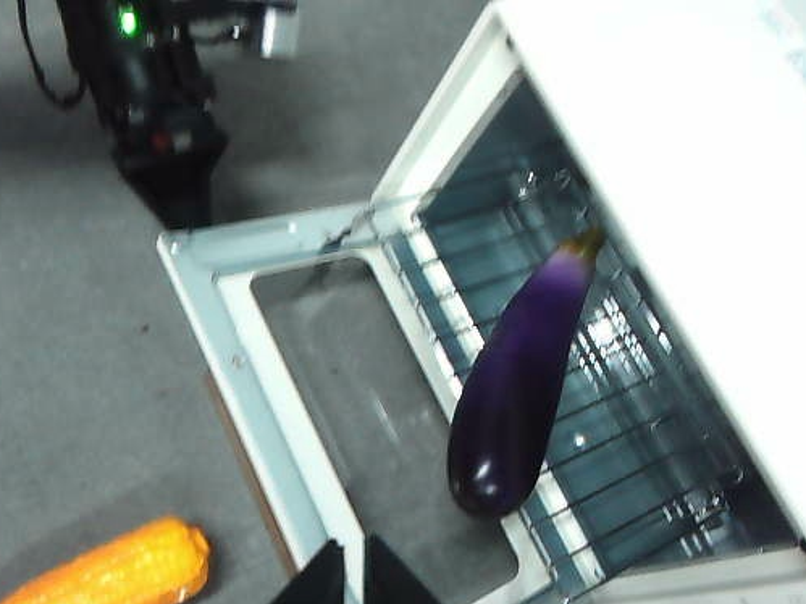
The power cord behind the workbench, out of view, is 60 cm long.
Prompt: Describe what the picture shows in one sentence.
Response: A purple eggplant rests on the wire rack of an open white toaster oven on a grey surface, with a yellow-orange corn cob at the lower left and a black robotic device at the upper left.

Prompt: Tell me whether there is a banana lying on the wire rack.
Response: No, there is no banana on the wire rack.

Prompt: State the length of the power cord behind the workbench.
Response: 60 cm

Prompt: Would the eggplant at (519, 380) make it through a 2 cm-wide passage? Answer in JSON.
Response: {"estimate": false}

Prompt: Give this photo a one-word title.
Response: Kitchen

